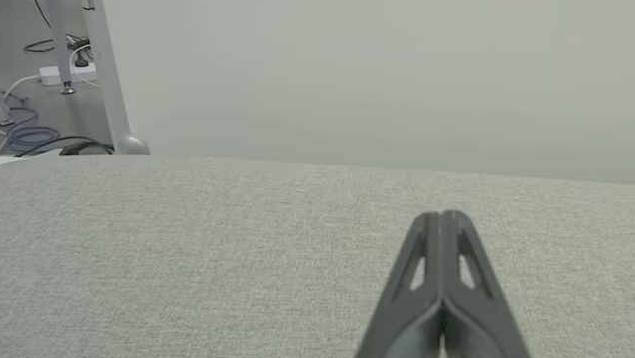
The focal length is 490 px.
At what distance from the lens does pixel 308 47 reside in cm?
65.9

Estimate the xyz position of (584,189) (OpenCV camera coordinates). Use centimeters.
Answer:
(25.8, 0.9, 43.1)

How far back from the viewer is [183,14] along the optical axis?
67.7 cm

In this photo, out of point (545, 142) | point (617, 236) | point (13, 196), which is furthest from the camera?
point (545, 142)

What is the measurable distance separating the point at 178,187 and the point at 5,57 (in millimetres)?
1790

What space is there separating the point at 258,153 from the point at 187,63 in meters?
0.16

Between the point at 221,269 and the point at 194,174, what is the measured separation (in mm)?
148

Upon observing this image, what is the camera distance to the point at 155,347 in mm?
278

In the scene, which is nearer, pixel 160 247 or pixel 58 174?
pixel 160 247

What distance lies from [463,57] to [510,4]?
0.283ft

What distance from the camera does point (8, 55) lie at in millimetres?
1914

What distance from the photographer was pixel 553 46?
0.58 meters

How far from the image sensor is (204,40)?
0.69 metres

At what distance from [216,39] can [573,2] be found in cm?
46.2

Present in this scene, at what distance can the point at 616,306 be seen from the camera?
276 mm

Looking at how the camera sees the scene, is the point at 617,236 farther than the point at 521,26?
No

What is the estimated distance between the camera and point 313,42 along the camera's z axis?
0.65m

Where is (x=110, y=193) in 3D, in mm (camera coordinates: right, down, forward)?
(-162, 12, 429)

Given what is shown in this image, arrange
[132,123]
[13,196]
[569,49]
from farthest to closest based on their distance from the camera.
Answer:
[132,123] → [569,49] → [13,196]

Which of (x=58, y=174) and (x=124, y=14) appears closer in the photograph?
(x=58, y=174)

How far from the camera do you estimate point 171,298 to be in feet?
1.01

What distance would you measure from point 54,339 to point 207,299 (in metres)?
0.08

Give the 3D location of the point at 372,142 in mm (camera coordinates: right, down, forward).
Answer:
(81, -54, 710)
